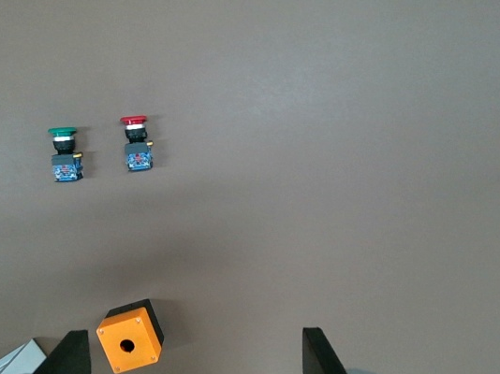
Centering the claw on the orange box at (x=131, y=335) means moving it 0.117m to the left and 0.178m down.
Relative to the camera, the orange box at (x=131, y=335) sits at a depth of 0.535m.
